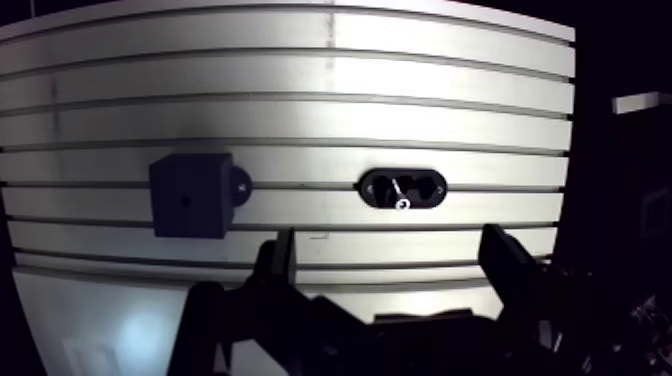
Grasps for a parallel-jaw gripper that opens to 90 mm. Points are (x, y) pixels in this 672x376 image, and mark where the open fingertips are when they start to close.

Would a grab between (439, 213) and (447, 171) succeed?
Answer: No

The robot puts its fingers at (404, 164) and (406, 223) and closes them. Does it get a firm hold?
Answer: Yes

